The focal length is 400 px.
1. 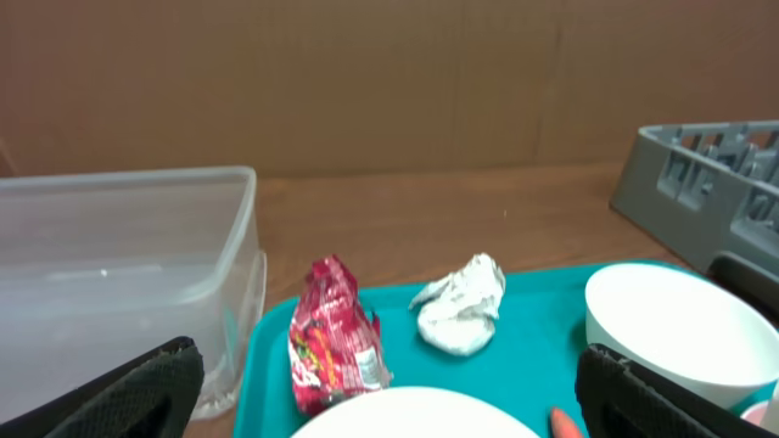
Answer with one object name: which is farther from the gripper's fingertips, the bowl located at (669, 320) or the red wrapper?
The bowl.

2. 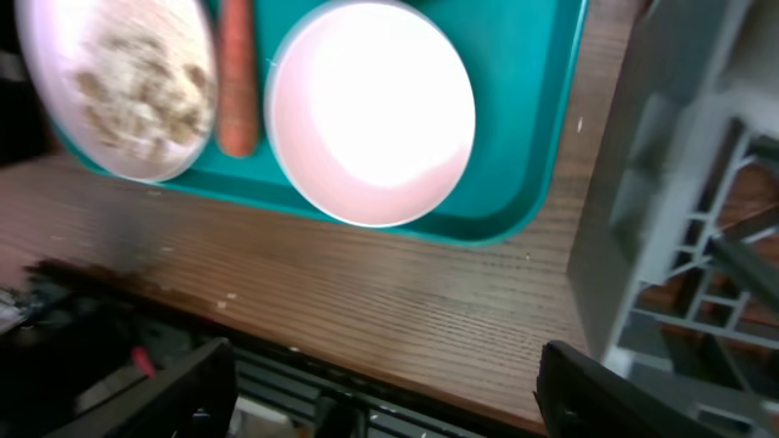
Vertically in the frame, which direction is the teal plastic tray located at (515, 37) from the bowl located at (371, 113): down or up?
Up.

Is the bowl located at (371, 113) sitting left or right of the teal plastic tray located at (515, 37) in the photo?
Left.

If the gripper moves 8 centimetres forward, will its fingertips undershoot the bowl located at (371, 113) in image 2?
Yep.

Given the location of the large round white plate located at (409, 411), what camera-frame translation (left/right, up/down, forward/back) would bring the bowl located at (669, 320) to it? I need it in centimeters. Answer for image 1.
20.9 centimetres left, then 4.0 centimetres down, then 6.5 centimetres back.

